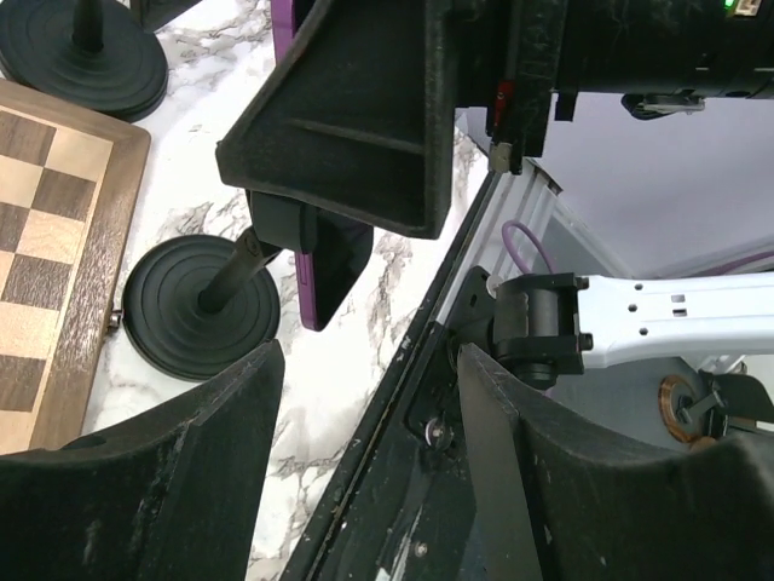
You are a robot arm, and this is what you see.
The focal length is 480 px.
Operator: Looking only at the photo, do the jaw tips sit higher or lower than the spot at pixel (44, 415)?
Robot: The jaw tips are higher in the photo.
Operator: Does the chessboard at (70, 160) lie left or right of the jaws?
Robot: Left, as far as I can tell.
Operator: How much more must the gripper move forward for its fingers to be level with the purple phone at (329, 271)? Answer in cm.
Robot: 6.4 centimeters forward.
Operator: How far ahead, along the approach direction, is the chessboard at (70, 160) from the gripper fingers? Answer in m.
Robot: Estimated 0.190 meters.
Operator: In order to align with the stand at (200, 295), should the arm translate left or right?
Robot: Confirmed: left.
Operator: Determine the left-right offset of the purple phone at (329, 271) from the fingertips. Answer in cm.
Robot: Approximately 2.1 centimeters to the left.
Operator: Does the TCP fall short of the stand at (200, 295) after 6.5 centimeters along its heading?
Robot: Yes.
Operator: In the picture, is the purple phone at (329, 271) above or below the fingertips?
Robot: In the picture, the purple phone at (329, 271) is above the fingertips.
